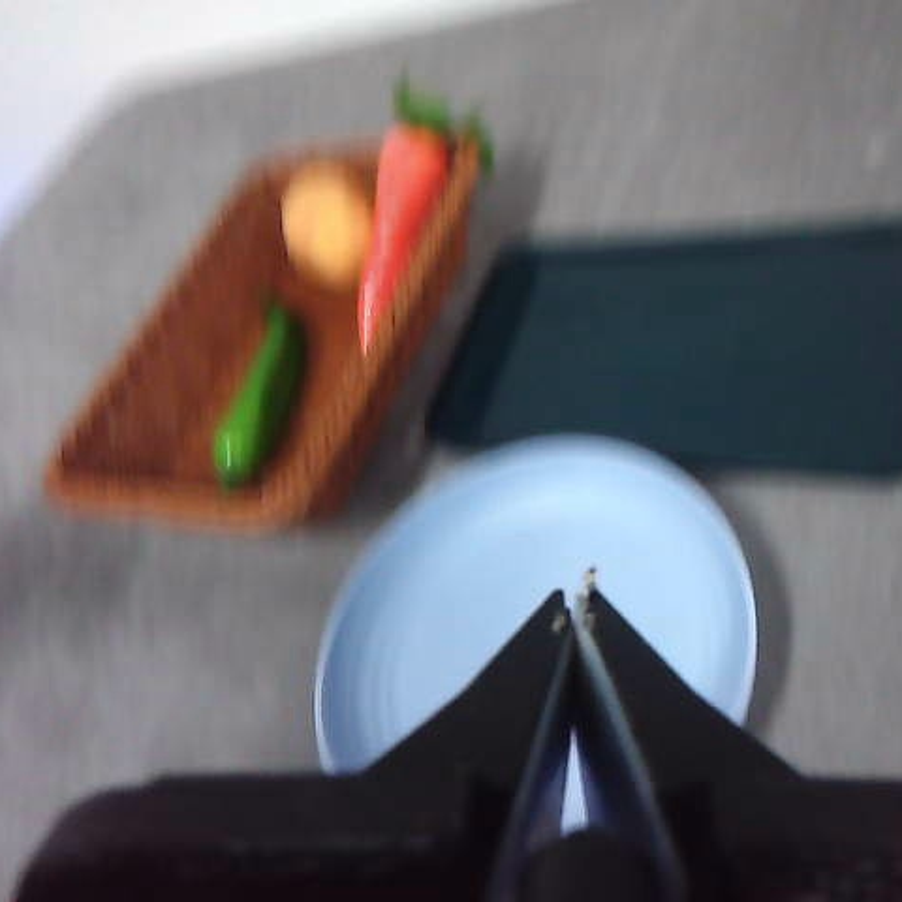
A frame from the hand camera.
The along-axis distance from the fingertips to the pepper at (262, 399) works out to 361 mm.
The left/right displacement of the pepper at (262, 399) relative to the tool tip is 180 mm to the left.
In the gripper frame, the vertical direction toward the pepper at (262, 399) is down.
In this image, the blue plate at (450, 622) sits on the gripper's left.
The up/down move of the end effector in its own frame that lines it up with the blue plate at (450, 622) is 155 mm down.
